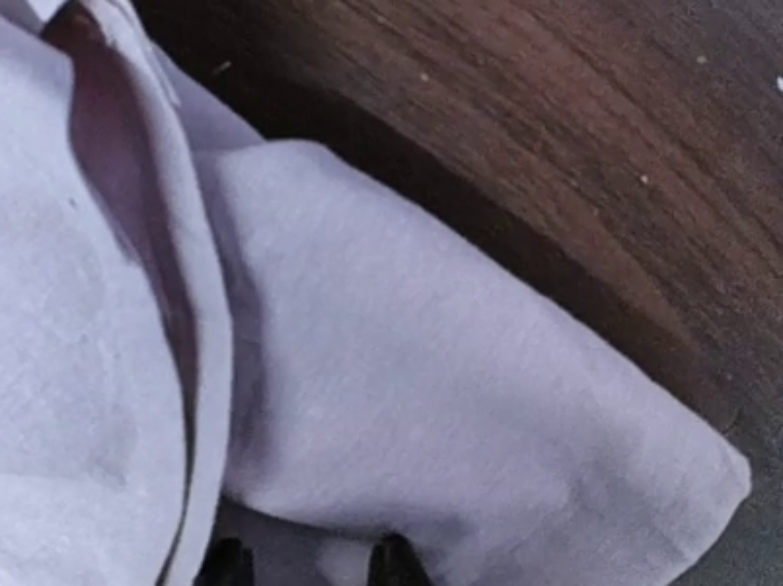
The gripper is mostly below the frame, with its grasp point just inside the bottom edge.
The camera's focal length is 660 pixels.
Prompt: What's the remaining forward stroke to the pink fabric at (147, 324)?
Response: 0.9 centimetres.

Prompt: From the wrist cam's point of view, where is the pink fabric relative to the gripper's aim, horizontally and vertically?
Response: 2.2 centimetres to the left, then 4.0 centimetres up.

